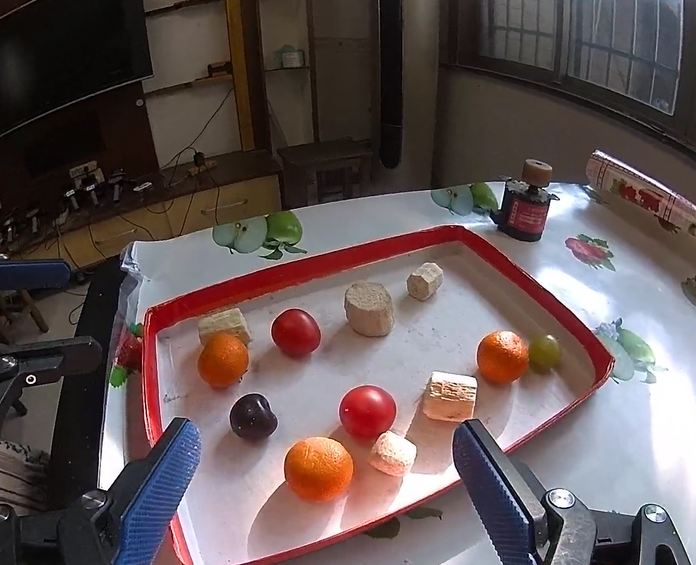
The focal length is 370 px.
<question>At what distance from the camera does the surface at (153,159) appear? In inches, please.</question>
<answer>Maybe 71.6in.</answer>
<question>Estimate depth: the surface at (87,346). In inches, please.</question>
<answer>Estimated at 5.4in.</answer>
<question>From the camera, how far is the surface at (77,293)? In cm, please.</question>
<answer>It's about 152.4cm away.</answer>
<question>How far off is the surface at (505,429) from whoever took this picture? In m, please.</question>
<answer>About 0.208m.</answer>
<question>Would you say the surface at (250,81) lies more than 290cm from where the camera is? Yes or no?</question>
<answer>No.</answer>
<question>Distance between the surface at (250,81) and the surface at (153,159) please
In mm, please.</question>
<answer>Roughly 690mm in a straight line.</answer>
